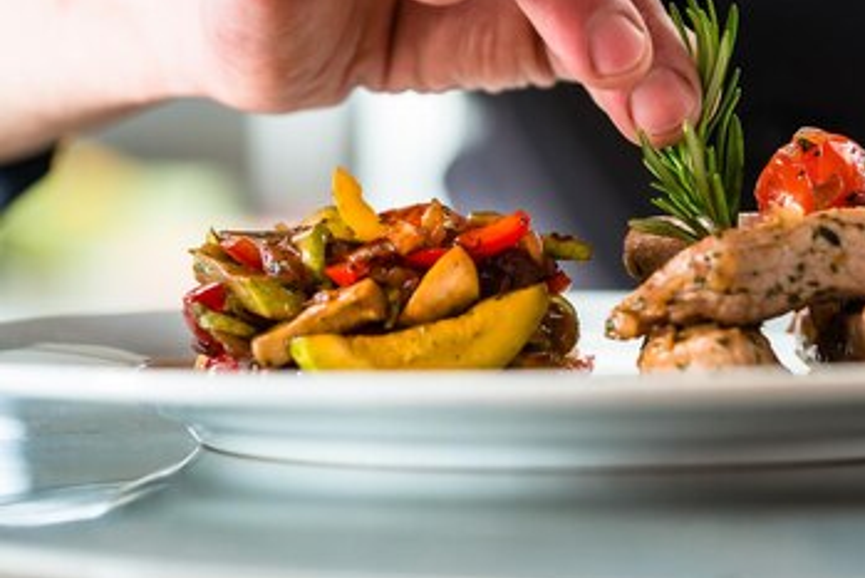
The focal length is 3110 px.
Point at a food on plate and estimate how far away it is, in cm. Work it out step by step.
Pixel: (387, 293)
Endpoints: (184, 298), (566, 289)
Size in pixels = √((566 - 184)² + (298 - 289)²) = 382 px
True size ≈ 8.2 cm
Depth = focal length · true size / size in pixels = 3110 · 8.2 / 382 = 66.8 cm
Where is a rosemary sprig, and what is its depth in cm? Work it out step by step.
Pixel: (705, 140)
Endpoints: (690, 241), (715, 3)
Size in pixels = √((715 - 690)² + (241 - 3)²) = 239 px
True size ≈ 5.7 cm
Depth = focal length · true size / size in pixels = 3110 · 5.7 / 239 = 74.2 cm
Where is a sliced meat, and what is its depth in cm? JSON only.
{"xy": [809, 269], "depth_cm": 63.9}
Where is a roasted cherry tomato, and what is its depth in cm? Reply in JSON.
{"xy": [816, 174], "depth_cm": 73.4}
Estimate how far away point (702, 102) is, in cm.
75.6
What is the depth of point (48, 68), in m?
0.948
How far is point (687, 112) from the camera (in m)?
0.749
